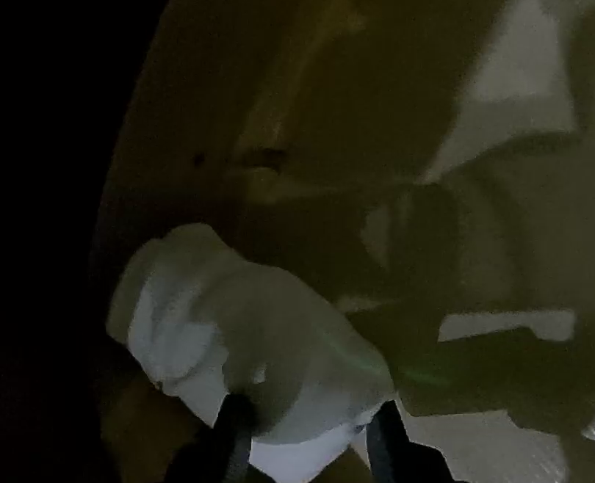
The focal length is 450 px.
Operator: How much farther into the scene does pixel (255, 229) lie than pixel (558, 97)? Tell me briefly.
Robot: Estimated 3.4 in.
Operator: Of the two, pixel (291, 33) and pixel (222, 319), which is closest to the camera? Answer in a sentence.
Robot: I'd say pixel (222, 319).
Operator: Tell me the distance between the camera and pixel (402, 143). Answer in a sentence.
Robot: That's 5.1 in.
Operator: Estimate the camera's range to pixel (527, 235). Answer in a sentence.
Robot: The depth is 3.9 in.
